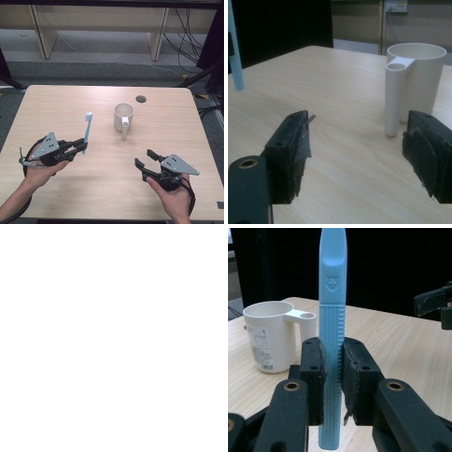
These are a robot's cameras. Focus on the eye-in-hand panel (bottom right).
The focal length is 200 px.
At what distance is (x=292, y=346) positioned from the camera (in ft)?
1.02

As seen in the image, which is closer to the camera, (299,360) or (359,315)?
(299,360)

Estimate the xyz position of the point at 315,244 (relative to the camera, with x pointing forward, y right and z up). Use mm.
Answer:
(1061, -133, 506)

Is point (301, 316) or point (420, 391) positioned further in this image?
point (420, 391)

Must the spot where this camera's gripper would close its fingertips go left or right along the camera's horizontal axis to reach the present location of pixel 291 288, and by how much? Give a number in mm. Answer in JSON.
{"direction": "left", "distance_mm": 310}

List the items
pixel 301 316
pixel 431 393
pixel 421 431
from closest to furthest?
1. pixel 421 431
2. pixel 301 316
3. pixel 431 393

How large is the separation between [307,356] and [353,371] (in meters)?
0.02

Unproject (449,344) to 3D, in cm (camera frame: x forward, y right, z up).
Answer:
(43.0, 21.5, -0.8)

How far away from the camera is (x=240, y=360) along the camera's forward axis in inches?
13.52

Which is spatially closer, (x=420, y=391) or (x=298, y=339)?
(x=420, y=391)

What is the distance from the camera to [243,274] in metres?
1.24

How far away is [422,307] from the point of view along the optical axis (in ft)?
0.90

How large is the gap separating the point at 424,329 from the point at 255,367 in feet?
1.24

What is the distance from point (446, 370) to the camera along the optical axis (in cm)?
34.8

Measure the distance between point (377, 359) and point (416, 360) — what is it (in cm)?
6.5

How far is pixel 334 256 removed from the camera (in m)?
0.08

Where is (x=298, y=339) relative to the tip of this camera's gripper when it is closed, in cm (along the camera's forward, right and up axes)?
(31.0, -8.4, 0.9)

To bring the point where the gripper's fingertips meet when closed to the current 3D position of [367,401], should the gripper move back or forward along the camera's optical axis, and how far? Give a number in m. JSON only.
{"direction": "back", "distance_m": 0.038}

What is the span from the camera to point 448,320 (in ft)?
0.72

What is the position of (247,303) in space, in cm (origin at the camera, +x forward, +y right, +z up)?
(134.0, -64.6, 25.7)

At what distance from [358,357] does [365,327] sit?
41.2cm

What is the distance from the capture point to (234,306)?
160.6cm

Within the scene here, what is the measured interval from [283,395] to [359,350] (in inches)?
1.50

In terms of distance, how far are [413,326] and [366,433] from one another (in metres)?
0.34

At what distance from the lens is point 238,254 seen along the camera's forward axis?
117.0cm

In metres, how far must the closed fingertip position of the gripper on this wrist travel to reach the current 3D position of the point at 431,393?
0.23

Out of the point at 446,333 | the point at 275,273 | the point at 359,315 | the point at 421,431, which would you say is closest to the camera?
the point at 421,431
